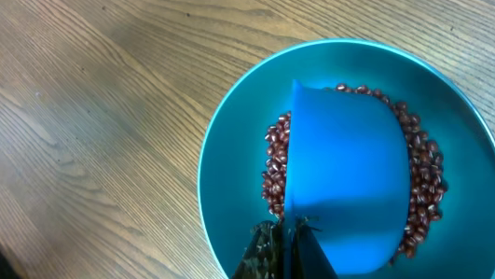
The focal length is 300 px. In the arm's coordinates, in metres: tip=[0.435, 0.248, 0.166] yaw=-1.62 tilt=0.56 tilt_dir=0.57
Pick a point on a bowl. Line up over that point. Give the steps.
Bowl: pixel (455, 267)
Going straight down, the gripper lands at: (361, 171)
Gap right in the picture: about 0.060 m
Gap up in the picture: about -0.037 m
Picture right, in the arm's axes = (cos(yaw), sin(yaw)) = (cos(-1.62), sin(-1.62)) = (-0.049, -0.999)
Picture up, in the arm's axes = (-sin(yaw), cos(yaw)) = (0.999, -0.049)
Move = gap right * picture right + gap up * picture up = 0.060 * (-0.049, -0.999) + (-0.037) * (0.999, -0.049) = (-0.040, -0.058) m
New position = tip + move = (0.435, 0.248) + (-0.040, -0.058) = (0.395, 0.190) m
Distance to move = sqrt((-0.040)^2 + (-0.058)^2) = 0.070 m
Lined up to begin with (within 0.02 m)? 0.070 >= 0.02, so no
